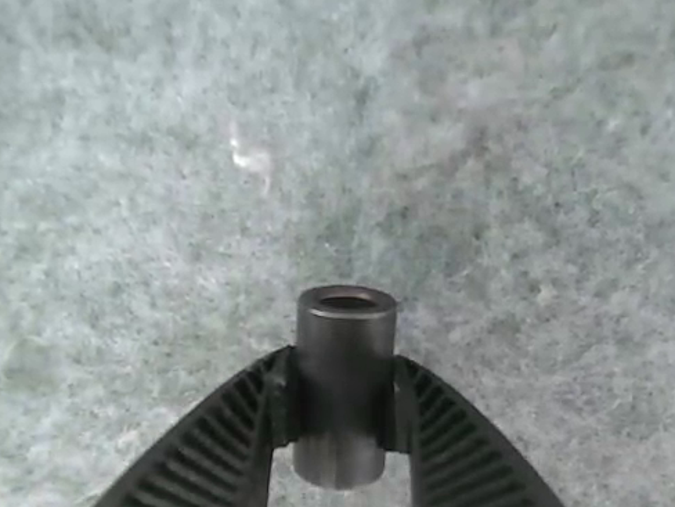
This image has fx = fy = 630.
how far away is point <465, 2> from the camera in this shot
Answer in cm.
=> around 12.6 centimeters
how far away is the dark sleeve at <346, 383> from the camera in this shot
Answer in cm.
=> around 11.5 centimeters
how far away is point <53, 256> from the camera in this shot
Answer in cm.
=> around 14.1 centimeters
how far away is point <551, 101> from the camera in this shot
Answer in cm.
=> around 12.7 centimeters
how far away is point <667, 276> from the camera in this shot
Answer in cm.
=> around 13.0 centimeters
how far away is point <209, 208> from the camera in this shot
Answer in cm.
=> around 13.6 centimeters
